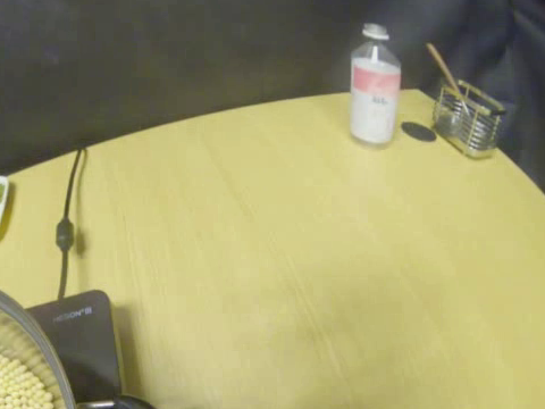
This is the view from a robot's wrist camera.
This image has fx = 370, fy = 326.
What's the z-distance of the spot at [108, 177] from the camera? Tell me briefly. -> About 0.441 m.
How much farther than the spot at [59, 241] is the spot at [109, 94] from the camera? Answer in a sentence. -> The spot at [109, 94] sits 0.145 m further back.
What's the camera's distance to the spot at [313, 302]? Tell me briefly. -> 0.306 m from the camera.
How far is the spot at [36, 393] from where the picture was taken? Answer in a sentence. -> The depth is 0.161 m.
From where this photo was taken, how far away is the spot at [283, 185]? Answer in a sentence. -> It's 0.424 m away.
